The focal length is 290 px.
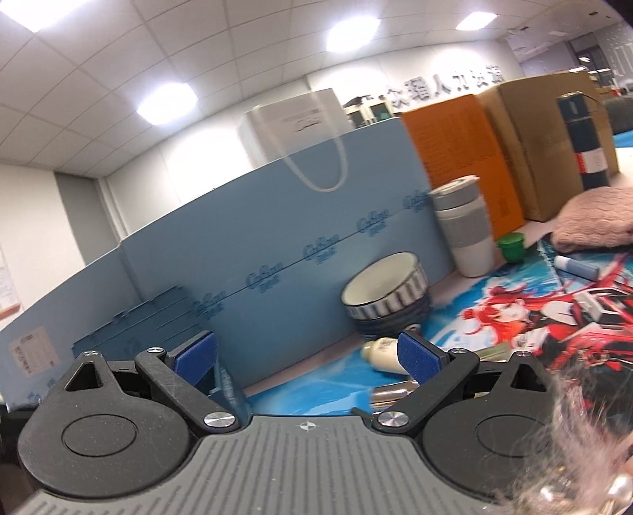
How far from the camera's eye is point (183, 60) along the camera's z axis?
82.79 inches

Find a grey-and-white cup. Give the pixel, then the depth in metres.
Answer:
(467, 226), 0.380 metres

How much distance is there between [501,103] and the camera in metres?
0.397

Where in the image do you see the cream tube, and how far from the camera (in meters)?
[386,355], 0.293 meters

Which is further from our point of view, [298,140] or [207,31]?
[207,31]

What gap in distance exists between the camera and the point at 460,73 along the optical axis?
368.0 centimetres

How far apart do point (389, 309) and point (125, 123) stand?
353.9 cm

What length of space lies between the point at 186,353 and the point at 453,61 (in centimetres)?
553.7

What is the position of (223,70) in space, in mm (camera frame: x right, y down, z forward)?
(-895, -2106, 2644)

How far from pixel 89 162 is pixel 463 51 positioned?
19.906 feet

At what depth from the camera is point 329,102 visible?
1.369 ft

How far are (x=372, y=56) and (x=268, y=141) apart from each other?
4.500 m

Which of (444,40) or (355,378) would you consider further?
(444,40)

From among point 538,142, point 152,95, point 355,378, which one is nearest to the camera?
point 355,378

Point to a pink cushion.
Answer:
(594, 218)

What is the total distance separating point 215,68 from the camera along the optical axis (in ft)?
8.313

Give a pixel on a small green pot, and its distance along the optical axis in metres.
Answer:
(511, 247), 0.362 metres

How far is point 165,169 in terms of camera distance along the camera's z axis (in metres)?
3.633

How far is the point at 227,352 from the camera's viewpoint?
39.9 centimetres

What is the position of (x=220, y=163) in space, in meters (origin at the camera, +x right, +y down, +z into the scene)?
(-1.132, -1.340, 3.688)

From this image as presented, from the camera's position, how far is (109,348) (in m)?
0.323
